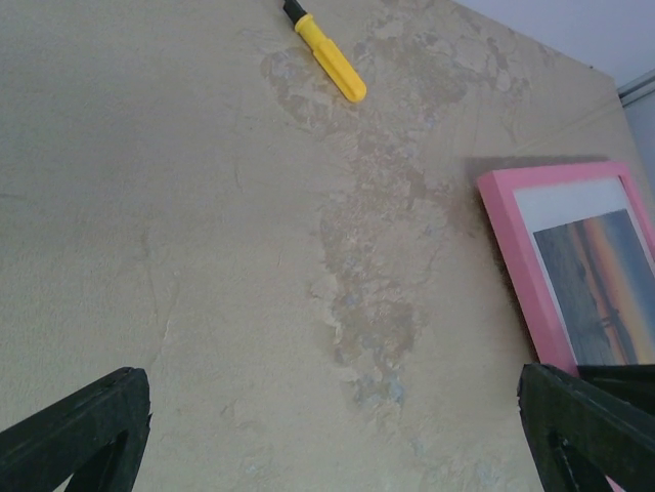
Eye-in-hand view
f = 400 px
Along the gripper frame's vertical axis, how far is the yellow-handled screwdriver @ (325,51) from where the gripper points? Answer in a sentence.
That's 7.6 centimeters up, gripper frame.
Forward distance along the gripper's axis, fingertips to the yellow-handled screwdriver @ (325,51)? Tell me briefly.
About 30.0 centimeters along the axis.
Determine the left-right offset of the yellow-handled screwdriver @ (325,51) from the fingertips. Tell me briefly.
About 0.7 centimeters left.
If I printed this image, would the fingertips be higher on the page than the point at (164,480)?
Yes.
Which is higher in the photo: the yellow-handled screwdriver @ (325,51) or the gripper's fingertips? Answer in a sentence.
In the photo, the yellow-handled screwdriver @ (325,51) appears higher than the gripper's fingertips.
